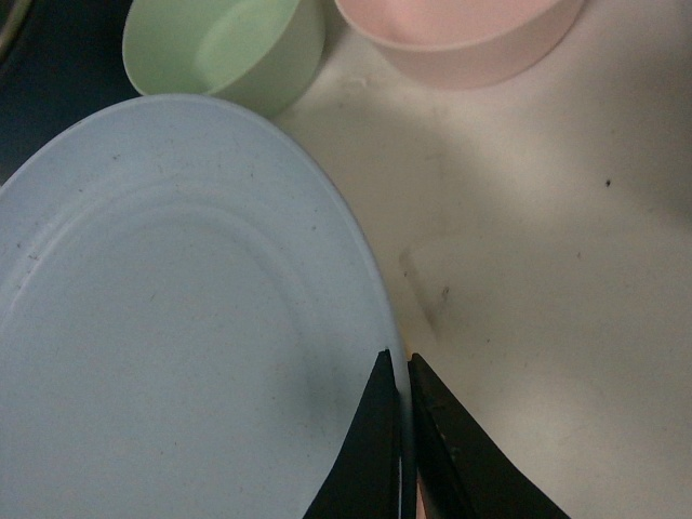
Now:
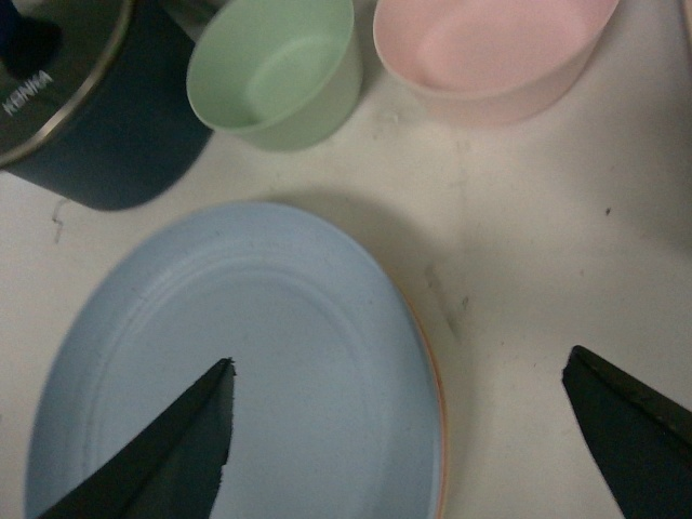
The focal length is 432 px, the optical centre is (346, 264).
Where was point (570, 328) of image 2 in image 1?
[567, 321]
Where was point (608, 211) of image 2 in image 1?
[608, 182]
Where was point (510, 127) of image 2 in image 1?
[494, 87]
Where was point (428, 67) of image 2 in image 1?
[399, 21]
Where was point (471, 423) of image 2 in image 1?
hidden
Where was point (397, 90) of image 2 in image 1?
[364, 50]
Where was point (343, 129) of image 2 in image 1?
[305, 97]
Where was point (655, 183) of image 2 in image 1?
[663, 147]
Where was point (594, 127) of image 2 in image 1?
[590, 84]
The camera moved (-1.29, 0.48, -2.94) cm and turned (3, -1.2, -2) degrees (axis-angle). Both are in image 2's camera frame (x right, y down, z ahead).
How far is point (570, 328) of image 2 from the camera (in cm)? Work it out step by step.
Same point in image 1: (567, 321)
Lens distortion: small
With the camera's turn undone = (567, 321) rotated by (-3, 1.2, 2) degrees = (578, 353)
Shift in y = 353 - 328 = 25 px
Pixels from centre = 353 - 264 = 89 px
Depth = (focal length * move down - pixels from centre * move ahead) / shift = (432 * 0.48 - 89 * (-2.94)) / 25 = (207.36 - (-261.66)) / 25 = 469.02 / 25 = 18.8 cm
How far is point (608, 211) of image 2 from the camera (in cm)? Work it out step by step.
Same point in image 1: (608, 182)
Lens distortion: small
With the camera's turn undone = (608, 182) rotated by (-3, 1.2, 2) degrees = (621, 214)
Shift in x = 621 - 608 = 13 px
Pixels from centre = 621 - 346 = 275 px
Depth = (focal length * move right - pixels from centre * move ahead) / shift = (432 * (-1.29) - 275 * (-2.94)) / 13 = (-557.28 - (-808.5)) / 13 = 251.22 / 13 = 19.3 cm
